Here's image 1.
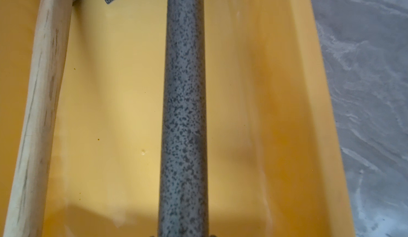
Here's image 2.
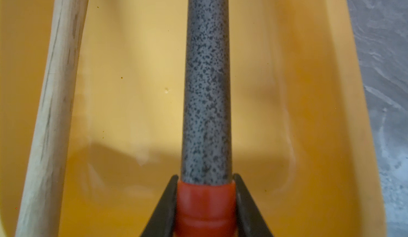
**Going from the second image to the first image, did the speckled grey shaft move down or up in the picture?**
down

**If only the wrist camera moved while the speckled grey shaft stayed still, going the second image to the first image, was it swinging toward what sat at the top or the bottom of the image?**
the top

